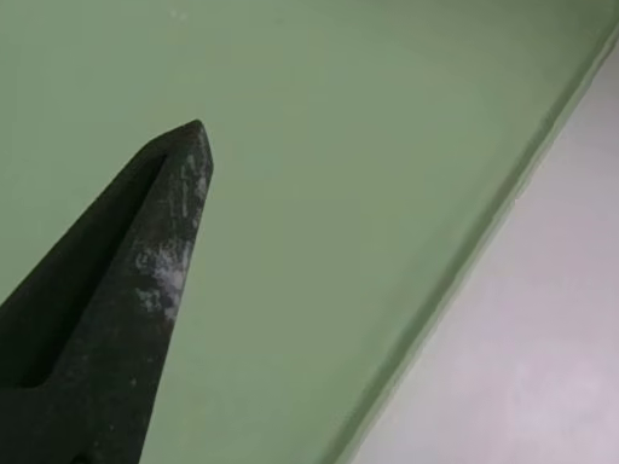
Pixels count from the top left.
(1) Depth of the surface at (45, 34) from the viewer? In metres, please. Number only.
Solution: 0.362
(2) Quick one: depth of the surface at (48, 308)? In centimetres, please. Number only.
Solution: 9.0
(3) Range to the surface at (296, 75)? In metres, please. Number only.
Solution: 0.369
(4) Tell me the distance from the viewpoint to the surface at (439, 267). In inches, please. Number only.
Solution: 13.3
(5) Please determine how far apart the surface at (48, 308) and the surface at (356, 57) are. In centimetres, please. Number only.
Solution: 30.7
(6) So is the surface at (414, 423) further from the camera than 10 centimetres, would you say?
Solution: yes
